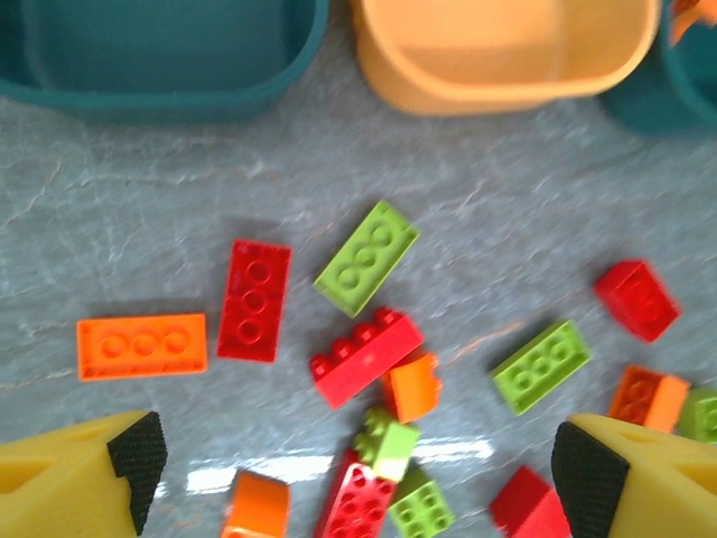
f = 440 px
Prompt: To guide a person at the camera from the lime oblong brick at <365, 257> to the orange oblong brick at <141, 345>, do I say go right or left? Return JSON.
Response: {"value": "left"}

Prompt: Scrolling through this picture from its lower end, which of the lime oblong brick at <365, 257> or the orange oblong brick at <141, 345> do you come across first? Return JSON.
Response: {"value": "the orange oblong brick"}

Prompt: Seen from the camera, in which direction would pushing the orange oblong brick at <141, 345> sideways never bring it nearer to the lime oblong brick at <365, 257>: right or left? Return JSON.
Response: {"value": "left"}

